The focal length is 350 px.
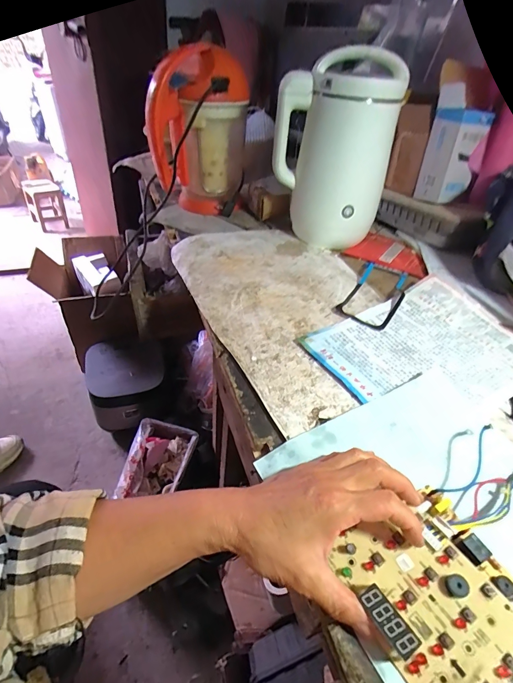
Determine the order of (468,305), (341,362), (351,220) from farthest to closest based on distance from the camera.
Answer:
(351,220) > (468,305) > (341,362)

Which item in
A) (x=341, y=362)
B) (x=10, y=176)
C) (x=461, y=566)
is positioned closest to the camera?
(x=461, y=566)

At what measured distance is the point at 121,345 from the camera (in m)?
1.268

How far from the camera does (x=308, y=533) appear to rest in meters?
0.251

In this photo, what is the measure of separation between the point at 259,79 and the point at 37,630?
1.594m

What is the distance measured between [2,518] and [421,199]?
82.1 centimetres

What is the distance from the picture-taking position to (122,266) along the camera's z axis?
3.648ft

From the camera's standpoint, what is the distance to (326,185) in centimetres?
64.5

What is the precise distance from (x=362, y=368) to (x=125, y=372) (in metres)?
0.950

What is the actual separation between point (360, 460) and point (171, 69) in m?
0.800

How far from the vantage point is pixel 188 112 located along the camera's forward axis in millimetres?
684

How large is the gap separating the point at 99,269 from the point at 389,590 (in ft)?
4.427

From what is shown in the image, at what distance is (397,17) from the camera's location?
66.2 cm

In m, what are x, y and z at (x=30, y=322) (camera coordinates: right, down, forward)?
(-1.023, -0.088, 1.585)

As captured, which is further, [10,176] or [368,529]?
[10,176]

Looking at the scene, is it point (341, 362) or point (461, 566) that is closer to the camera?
point (461, 566)

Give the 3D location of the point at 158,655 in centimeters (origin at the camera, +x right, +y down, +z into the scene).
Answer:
(-23.0, 74.0, 82.3)

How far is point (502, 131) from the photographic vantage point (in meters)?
0.641

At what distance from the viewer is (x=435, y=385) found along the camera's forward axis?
1.374 ft

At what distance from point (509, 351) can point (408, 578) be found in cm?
35.6

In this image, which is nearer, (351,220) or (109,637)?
(351,220)

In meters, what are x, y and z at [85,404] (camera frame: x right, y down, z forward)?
(-0.639, 0.235, 1.310)

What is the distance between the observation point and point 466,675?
224 millimetres
